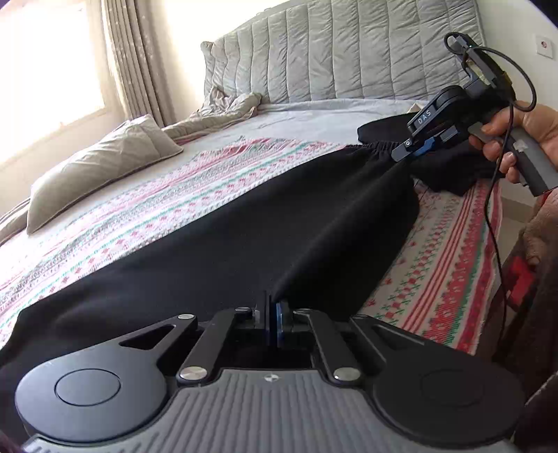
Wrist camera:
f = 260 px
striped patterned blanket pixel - x=174, y=209
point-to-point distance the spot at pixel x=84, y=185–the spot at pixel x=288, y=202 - 779 mm
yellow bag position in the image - not visible
